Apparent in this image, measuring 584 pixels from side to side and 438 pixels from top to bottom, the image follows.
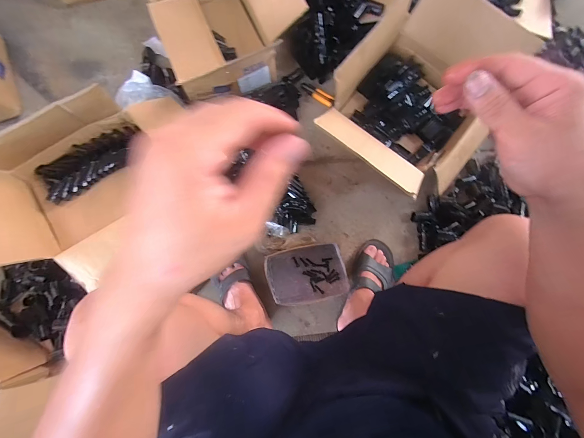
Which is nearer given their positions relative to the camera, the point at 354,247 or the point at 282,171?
the point at 282,171

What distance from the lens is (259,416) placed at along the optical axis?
0.374 m

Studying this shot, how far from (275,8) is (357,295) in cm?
81.7

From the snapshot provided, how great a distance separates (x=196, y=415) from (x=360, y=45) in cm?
76.3

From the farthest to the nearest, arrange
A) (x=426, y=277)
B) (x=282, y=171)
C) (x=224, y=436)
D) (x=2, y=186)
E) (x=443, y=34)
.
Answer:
(x=443, y=34)
(x=2, y=186)
(x=426, y=277)
(x=224, y=436)
(x=282, y=171)

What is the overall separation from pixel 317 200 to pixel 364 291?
0.943 ft

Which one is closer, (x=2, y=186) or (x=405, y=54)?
(x=2, y=186)

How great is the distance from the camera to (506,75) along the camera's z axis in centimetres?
23.6

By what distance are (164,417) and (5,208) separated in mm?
634

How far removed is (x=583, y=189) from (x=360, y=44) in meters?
0.572

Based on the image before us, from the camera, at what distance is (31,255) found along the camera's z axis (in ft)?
1.964

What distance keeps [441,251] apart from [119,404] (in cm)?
46.2

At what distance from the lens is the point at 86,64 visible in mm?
937

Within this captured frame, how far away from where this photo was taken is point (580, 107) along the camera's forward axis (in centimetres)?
21.1

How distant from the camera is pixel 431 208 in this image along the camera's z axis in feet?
2.629

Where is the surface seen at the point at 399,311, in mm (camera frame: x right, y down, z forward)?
(186, 160, 471)

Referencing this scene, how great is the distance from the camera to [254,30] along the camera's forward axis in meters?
0.888

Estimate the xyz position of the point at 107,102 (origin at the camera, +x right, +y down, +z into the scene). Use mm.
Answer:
(-436, -275, 642)

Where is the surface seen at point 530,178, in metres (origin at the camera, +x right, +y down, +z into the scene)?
(0.198, -0.034, 0.225)

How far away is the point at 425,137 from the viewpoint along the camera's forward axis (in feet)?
2.628

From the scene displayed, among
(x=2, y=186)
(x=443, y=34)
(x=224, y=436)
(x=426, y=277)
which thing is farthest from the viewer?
(x=443, y=34)

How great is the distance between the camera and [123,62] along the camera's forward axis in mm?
944

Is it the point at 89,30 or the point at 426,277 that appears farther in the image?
the point at 89,30
